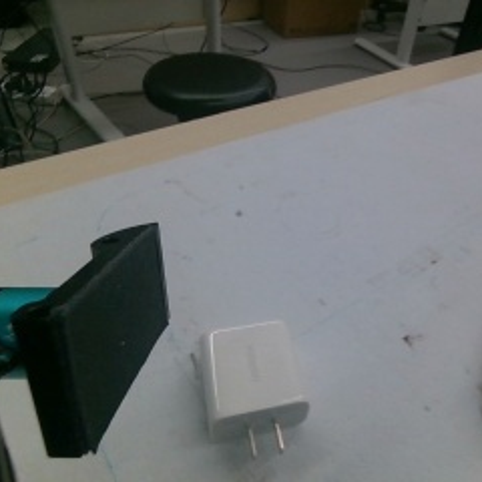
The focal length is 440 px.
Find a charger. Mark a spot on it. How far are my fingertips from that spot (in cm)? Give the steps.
Where the fingertips would meet: pixel (344, 269), depth ≈ 11.4 cm
Charger: pixel (256, 396), depth ≈ 20.1 cm
Forward = object depth - fingertip depth = 20.1 - 11.4 = 8.7 cm
Right of the fingertips ≈ -3.3 cm
Down from the fingertips ≈ 6.5 cm
Distance = √(forward² + right² + down²) = √(8.7² + (-3.3)² + 6.5²) = 11.4 cm
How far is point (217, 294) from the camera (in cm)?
27.7
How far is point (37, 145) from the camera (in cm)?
144.5
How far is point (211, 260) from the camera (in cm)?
29.7
